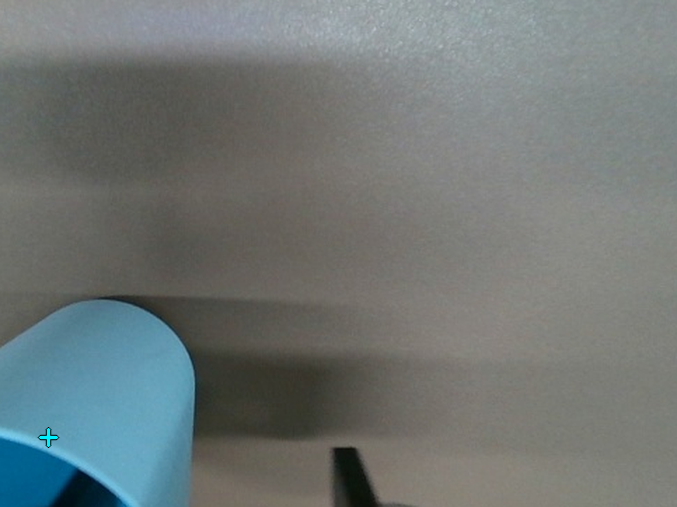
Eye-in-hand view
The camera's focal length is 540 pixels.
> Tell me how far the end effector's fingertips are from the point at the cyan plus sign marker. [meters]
around 0.068 metres
